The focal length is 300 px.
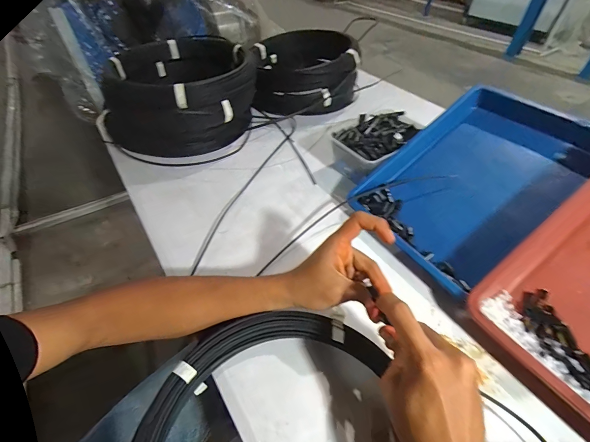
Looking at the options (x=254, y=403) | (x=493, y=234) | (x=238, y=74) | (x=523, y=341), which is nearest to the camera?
(x=254, y=403)

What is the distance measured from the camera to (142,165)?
22.89 inches

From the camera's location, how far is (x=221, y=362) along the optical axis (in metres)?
0.33

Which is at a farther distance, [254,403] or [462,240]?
[462,240]

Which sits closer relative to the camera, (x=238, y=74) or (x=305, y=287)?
(x=305, y=287)

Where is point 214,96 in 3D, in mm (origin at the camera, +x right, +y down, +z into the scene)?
(-144, -224, 530)

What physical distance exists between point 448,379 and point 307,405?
15.3cm

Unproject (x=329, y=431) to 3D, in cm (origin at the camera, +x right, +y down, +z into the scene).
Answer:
(3.3, 20.6, 28.9)

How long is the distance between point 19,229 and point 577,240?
74.90 inches

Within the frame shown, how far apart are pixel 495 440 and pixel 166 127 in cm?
64.9

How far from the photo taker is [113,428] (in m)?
0.43

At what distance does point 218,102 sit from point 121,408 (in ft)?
1.73

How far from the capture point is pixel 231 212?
0.49 metres

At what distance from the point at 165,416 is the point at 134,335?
0.323 feet

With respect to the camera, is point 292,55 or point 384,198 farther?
point 292,55

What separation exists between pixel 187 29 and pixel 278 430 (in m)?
1.47

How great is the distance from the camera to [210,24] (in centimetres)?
129.5

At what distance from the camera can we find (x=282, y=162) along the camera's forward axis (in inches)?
23.72

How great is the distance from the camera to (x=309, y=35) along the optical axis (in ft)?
2.60

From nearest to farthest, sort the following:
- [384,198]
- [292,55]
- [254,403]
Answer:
1. [254,403]
2. [384,198]
3. [292,55]

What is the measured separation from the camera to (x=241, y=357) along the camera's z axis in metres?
0.34

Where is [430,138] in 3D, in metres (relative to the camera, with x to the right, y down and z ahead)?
(0.238, -0.144, 0.519)

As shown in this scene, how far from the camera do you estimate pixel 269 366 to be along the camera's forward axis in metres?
0.34
